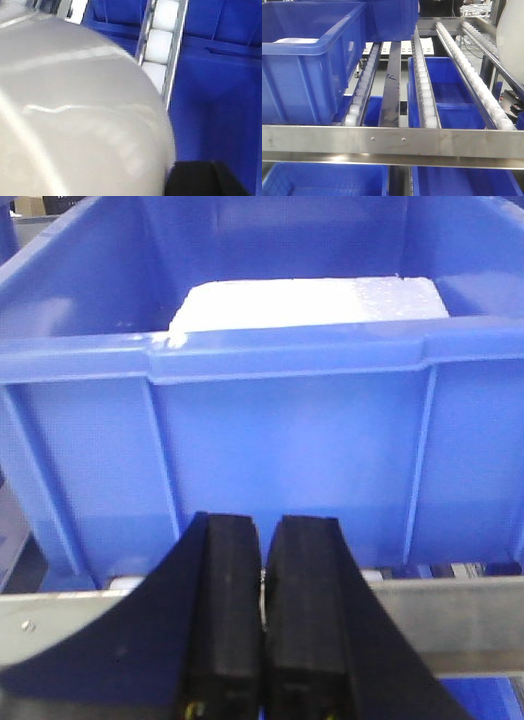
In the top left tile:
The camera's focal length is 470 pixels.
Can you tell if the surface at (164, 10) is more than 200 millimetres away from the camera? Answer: yes
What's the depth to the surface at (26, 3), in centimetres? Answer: 46.1 centimetres
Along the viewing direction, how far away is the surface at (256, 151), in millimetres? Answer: 799 millimetres
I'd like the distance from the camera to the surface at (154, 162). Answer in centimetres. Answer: 10.5 centimetres
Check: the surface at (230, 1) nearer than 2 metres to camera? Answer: yes
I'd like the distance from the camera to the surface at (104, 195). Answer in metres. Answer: 0.080 metres
